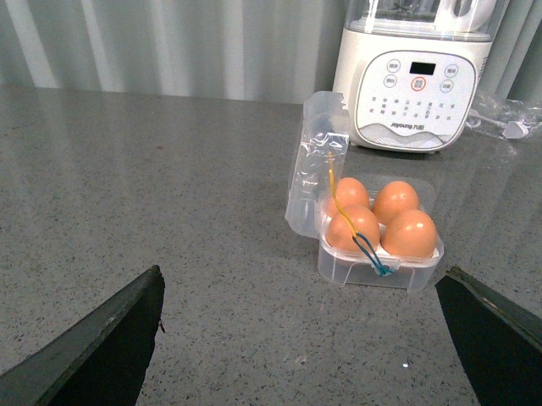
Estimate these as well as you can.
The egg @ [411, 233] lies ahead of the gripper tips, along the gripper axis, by 14cm.
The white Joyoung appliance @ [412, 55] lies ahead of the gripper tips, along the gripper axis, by 41cm.
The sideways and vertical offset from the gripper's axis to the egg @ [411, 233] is 10cm right and 8cm down.
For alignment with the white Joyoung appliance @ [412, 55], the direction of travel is right.
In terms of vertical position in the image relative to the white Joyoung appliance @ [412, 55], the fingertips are further down.
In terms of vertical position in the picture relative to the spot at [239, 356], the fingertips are further up.
